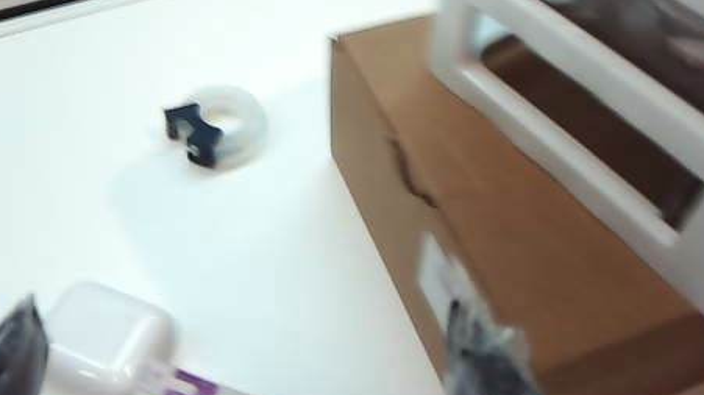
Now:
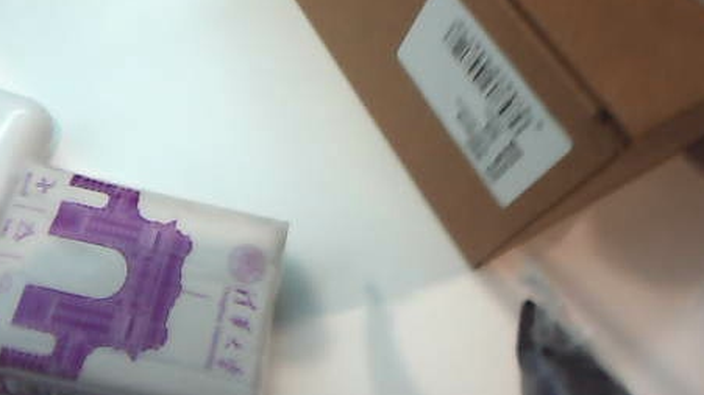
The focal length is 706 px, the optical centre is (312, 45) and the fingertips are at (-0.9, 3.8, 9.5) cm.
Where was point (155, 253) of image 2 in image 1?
out of view
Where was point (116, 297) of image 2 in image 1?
out of view
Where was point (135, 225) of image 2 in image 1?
out of view
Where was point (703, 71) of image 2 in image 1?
[617, 318]
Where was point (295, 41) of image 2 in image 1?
[359, 257]
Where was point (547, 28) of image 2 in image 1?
[486, 279]
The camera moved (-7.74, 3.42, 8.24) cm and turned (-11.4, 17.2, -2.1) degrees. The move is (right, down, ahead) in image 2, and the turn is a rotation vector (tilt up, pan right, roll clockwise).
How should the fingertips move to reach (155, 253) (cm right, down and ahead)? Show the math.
Match in image 1: out of view, so can't triangulate
Estimated depth ≈ 17.9 cm
Right of the camera = (x - centre x) × depth / focal length = (155 - 312) × 17.9 / 706 = -4.0 cm
Down from the camera = (y - centre y) × depth / focal length = (253 - 45) × 17.9 / 706 = 5.3 cm
Offset = (right, down, depth) - fingertips = (-4.0, 5.3, 17.9) - (-0.9, 3.8, 9.5) = (-3.1, 1.5, 8.4) cm
Is that point where the fingertips would close? no
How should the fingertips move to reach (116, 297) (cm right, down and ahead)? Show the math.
Match in image 1: out of view, so can't triangulate
Estimated depth ≈ 17.2 cm
Right of the camera = (x - centre x) × depth / focal length = (116 - 312) × 17.2 / 706 = -4.8 cm
Down from the camera = (y - centre y) × depth / focal length = (297 - 45) × 17.2 / 706 = 6.1 cm
Offset = (right, down, depth) - fingertips = (-4.8, 6.1, 17.2) - (-0.9, 3.8, 9.5) = (-3.9, 2.3, 7.7) cm
Is that point where the fingertips would close? no
